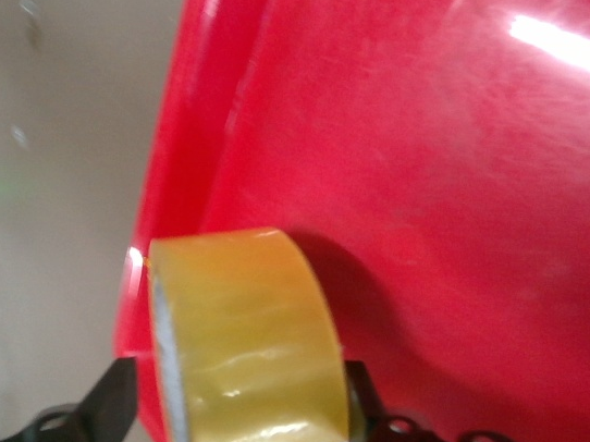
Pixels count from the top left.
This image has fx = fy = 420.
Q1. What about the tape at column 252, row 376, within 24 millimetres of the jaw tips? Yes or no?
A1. No.

